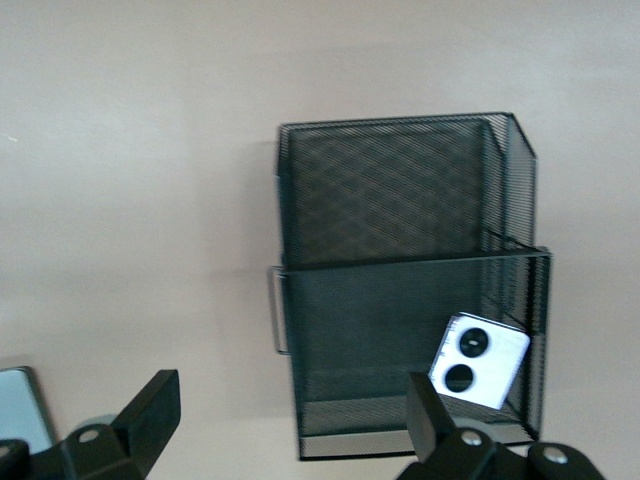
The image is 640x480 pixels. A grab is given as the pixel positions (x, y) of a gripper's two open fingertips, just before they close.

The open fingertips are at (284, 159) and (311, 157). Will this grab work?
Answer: No

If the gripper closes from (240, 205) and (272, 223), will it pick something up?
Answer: No

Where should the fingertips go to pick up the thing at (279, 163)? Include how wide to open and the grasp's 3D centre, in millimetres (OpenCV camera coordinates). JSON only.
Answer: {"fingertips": [[266, 168], [293, 166]], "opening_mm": 27, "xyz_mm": [-42, -75, 387]}

